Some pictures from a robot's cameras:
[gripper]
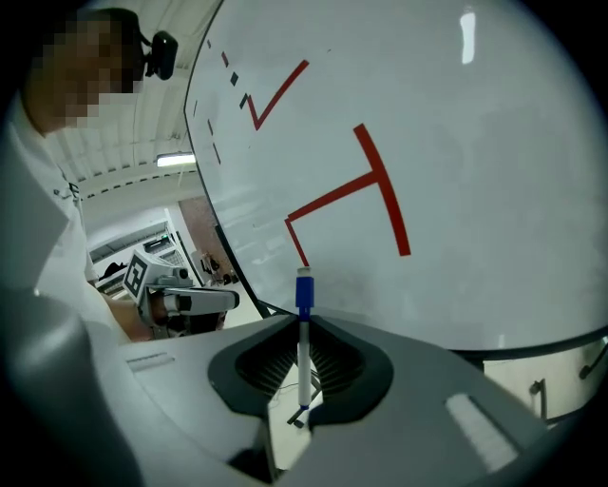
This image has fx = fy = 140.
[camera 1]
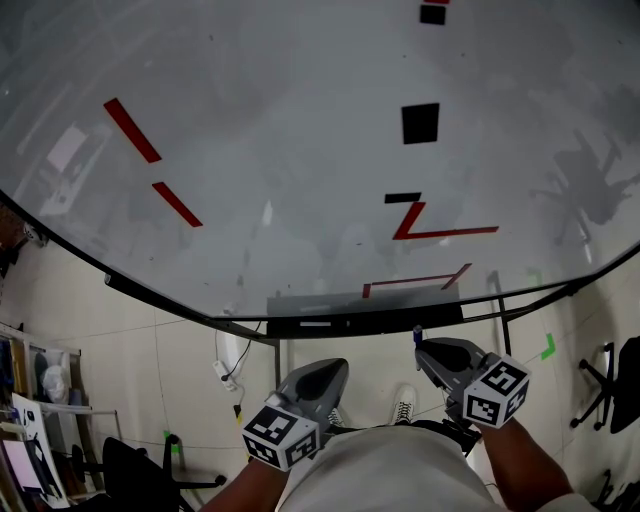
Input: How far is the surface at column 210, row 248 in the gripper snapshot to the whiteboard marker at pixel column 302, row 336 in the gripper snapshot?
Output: About 5647 mm apart.
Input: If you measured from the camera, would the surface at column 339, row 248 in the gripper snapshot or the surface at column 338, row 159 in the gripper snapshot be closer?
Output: The surface at column 338, row 159 in the gripper snapshot.
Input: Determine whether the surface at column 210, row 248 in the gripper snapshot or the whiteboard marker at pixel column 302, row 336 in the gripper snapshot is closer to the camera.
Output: It looks like the whiteboard marker at pixel column 302, row 336 in the gripper snapshot is nearer.
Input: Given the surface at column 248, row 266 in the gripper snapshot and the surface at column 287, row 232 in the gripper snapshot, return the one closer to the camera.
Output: It's the surface at column 287, row 232 in the gripper snapshot.
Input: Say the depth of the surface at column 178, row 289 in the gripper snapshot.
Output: About 158 mm.
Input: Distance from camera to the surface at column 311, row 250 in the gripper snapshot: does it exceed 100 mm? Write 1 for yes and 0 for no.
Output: 1
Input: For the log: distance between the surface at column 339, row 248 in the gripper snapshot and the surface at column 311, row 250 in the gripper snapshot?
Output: Somewhere around 48 mm.
